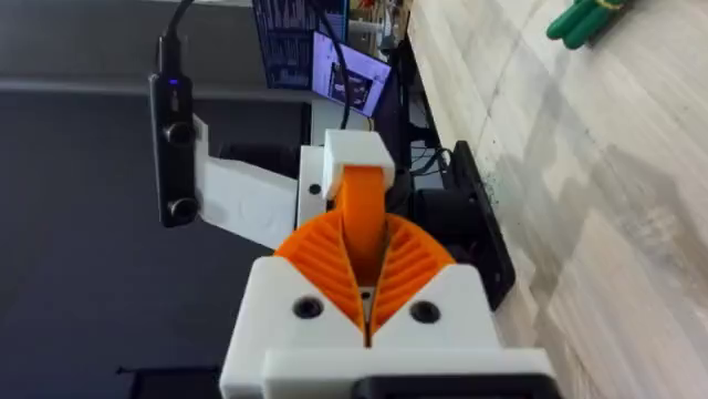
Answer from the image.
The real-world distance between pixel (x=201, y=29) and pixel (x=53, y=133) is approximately 1.25 m.
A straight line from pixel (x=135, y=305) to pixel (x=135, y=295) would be 0.06 m long.
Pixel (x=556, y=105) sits 0.31 m from the camera.
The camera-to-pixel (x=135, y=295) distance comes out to 2.20 m.
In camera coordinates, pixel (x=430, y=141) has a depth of 1.00 m.
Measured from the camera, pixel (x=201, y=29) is 2.79 m away.
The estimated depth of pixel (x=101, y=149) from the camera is 2.74 m.
